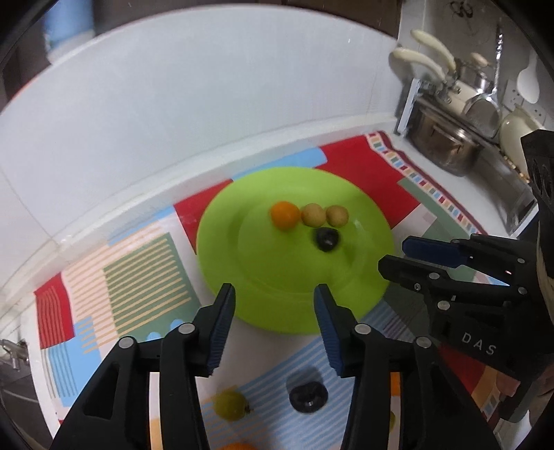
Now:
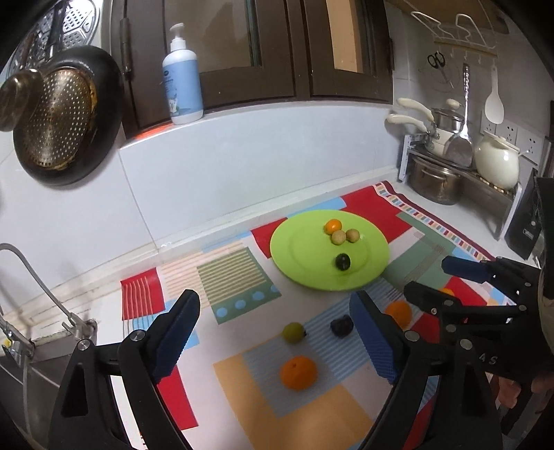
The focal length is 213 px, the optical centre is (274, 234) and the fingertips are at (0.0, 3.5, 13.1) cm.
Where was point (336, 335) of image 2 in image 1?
[299, 411]
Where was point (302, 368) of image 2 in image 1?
out of view
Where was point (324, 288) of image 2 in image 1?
[282, 332]
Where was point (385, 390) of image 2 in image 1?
out of view
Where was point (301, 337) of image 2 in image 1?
[242, 414]
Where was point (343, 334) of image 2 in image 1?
[312, 409]
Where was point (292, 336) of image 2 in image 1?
[229, 411]
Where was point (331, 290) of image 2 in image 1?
[294, 335]
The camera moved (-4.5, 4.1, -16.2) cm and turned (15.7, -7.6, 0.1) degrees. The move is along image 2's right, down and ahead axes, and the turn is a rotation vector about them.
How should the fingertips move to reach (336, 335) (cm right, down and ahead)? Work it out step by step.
Same point in image 1: (299, 411)
Lens distortion: too large to triangulate
Depth by eye ≈ 24.2 cm
Right of the camera ≈ 7.9 cm
Down from the camera ≈ 12.8 cm
Offset = (right, down, depth) − fingertips = (7.9, 12.8, 24.2) − (0.0, 3.5, 13.1) = (7.9, 9.3, 11.1) cm
Between the fingers? no
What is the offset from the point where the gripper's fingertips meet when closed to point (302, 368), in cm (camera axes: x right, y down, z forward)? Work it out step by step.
Same point in image 1: out of view, so can't triangulate
Depth by eye ≈ 19.4 cm
Right of the camera ≈ 2.9 cm
Down from the camera ≈ 14.3 cm
Offset = (right, down, depth) − fingertips = (2.9, 14.3, 19.4) − (0.0, 3.5, 13.1) = (2.9, 10.8, 6.3) cm
Between the fingers? no
